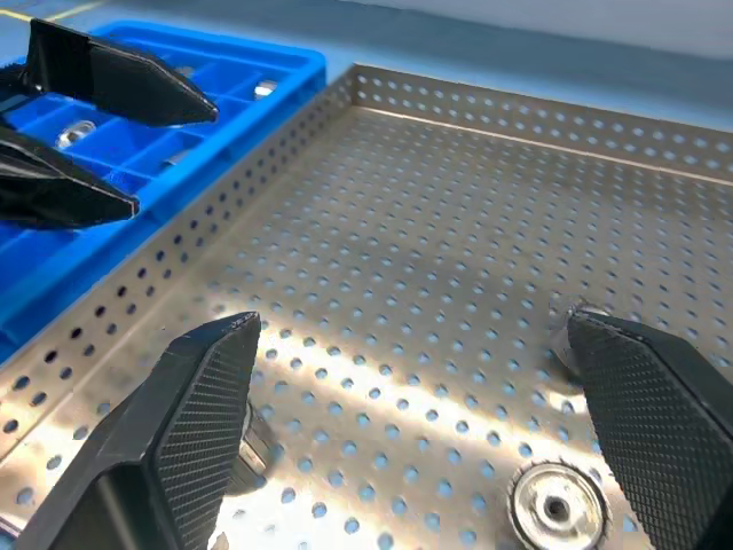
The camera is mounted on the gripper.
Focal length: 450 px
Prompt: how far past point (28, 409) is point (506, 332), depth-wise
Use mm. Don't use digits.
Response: forty-nine millimetres

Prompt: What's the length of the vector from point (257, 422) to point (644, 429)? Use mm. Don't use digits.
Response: one hundred seventy-one millimetres

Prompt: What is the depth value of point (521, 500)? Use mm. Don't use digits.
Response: one hundred eighty millimetres

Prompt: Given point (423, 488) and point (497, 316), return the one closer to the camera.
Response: point (423, 488)

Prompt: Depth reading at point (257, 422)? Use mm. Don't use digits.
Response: two hundred ten millimetres

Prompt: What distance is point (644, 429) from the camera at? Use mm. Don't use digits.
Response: seventy-five millimetres

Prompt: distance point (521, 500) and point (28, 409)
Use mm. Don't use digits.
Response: two hundred twenty-five millimetres

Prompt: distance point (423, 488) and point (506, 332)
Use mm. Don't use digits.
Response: one hundred three millimetres

